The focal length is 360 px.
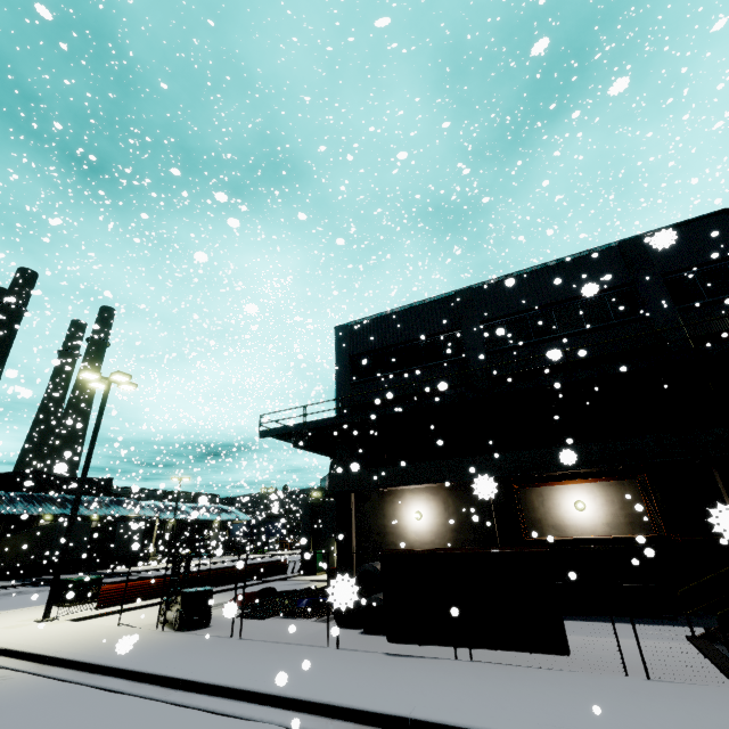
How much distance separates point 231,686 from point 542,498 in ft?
43.6

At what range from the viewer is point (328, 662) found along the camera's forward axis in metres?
8.05

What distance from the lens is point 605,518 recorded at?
1435 centimetres

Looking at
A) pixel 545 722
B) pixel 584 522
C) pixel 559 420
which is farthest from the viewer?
pixel 559 420

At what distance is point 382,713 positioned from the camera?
5730 mm

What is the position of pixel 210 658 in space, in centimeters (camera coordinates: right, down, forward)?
(-366, 698, 864)

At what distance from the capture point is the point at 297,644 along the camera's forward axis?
9.49m

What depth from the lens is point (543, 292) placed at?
18719 millimetres

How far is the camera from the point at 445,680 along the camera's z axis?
22.4 feet

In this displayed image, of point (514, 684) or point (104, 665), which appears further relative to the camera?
point (104, 665)

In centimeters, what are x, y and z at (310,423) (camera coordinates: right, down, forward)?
(-274, 297, 1844)

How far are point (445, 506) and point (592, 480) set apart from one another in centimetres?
626

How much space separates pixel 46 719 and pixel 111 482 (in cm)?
5135

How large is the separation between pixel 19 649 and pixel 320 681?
938cm

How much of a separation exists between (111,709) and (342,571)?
12.4 m

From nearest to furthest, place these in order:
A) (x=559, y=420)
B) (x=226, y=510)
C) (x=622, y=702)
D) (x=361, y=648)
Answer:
(x=622, y=702)
(x=361, y=648)
(x=559, y=420)
(x=226, y=510)

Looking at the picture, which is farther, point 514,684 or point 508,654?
point 508,654

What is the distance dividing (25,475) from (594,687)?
2139 inches

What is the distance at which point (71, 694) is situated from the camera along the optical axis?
7.69 m

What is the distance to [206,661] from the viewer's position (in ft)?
27.9

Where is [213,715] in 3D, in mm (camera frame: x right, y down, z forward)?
(-2682, 6244, 6477)

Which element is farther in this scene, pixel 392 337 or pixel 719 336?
pixel 392 337

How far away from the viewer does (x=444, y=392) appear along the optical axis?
1922 cm
